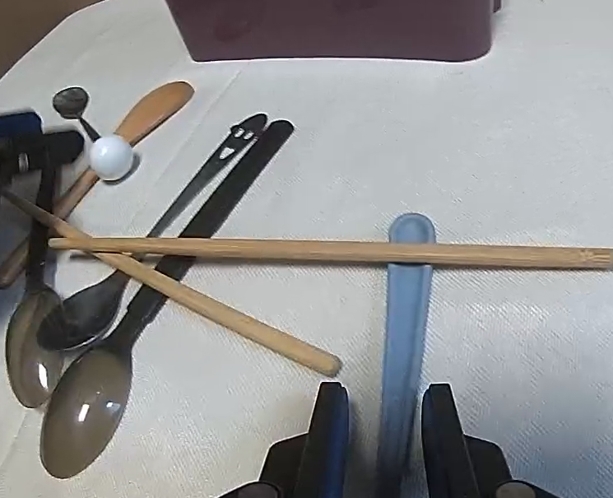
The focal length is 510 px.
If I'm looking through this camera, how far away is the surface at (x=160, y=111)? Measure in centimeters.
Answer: 25.3cm
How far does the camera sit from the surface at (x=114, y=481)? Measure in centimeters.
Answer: 13.6cm
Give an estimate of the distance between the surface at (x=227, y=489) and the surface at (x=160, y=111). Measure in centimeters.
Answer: 19.4cm
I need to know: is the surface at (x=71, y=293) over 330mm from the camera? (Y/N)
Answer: N
